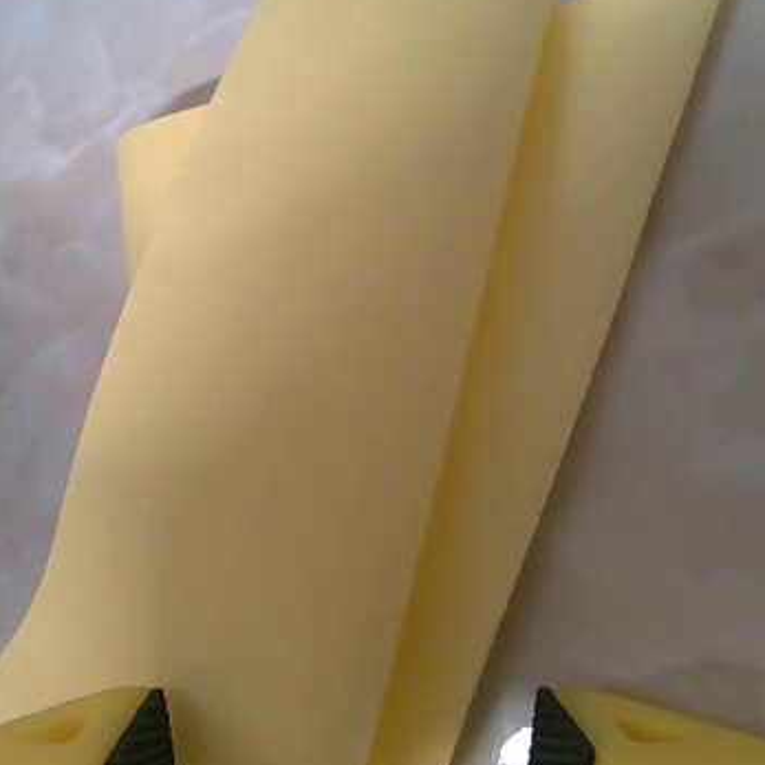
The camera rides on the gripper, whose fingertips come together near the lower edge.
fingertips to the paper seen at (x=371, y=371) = right: 0.1 inches, up: 1.4 inches and forward: 0.6 inches
